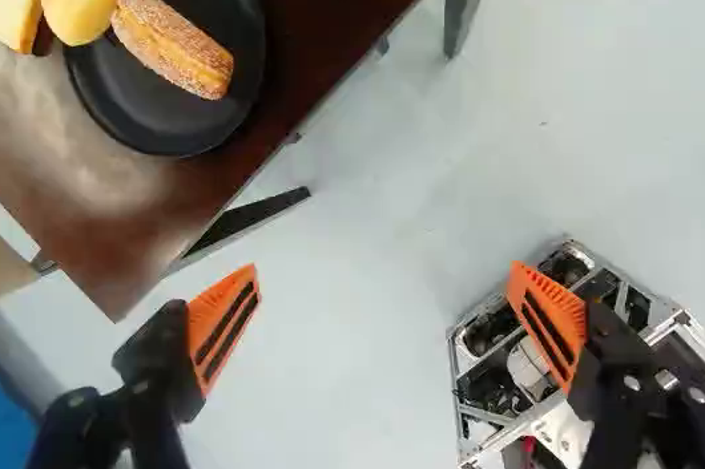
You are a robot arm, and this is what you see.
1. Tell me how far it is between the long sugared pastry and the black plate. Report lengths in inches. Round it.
approx. 3 inches
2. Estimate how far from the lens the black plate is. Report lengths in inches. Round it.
approx. 14 inches
